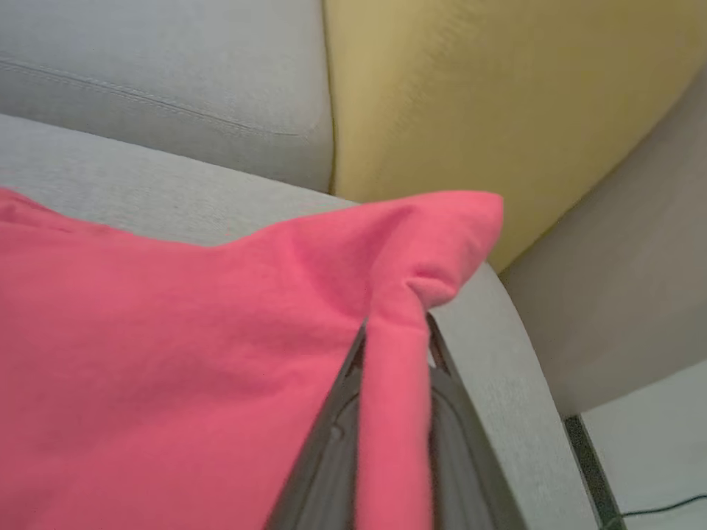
i need the depth for the spot at (2, 149)
A. 93.1 cm B. 49.5 cm C. 26.3 cm D. 14.0 cm
Answer: C.
i need the depth for the spot at (333, 143)
A. 30.9 cm B. 48.8 cm C. 77.1 cm
Answer: B.
i need the depth for the spot at (359, 111)
A. 42.1 cm B. 66.6 cm
Answer: A.
i need the depth for the spot at (582, 305)
A. 67.6 cm B. 45.2 cm
Answer: B.
i need the depth for the spot at (706, 240)
A. 34.1 cm B. 16.3 cm
Answer: A.
